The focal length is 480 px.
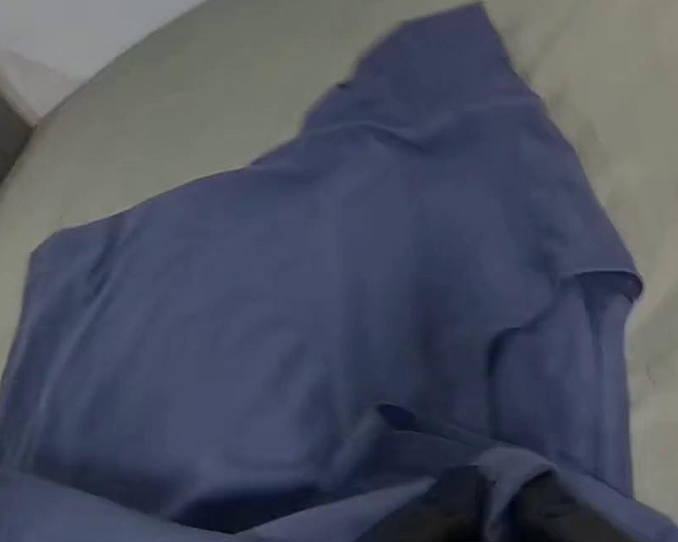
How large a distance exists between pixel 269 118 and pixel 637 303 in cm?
37.6

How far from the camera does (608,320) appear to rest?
20.0cm

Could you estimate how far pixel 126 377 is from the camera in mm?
345

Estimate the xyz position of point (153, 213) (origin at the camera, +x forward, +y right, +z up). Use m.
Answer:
(0.439, -0.177, 0.053)

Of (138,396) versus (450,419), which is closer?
(450,419)

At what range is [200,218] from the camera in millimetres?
400

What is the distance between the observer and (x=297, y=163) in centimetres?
37.4

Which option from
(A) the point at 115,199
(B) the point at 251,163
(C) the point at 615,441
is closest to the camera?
(C) the point at 615,441

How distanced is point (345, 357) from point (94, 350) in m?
0.25

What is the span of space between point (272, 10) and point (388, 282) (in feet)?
1.97

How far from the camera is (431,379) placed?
0.23 m

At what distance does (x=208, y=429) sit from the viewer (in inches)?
11.05

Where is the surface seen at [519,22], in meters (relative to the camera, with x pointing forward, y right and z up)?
(0.379, 0.152, 0.232)

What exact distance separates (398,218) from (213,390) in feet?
0.52

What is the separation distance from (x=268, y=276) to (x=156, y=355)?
10.6 cm

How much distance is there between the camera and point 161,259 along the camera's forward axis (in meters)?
0.40

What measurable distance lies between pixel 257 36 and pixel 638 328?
0.63m

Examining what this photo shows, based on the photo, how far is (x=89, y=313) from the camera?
0.41 meters

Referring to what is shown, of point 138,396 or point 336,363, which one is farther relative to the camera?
point 138,396

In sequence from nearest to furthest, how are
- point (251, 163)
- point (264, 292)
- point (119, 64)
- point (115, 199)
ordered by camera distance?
point (264, 292) → point (251, 163) → point (115, 199) → point (119, 64)

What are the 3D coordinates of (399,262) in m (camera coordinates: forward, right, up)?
(0.281, 0.035, 0.005)

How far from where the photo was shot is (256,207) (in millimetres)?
371

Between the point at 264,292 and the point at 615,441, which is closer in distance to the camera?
the point at 615,441
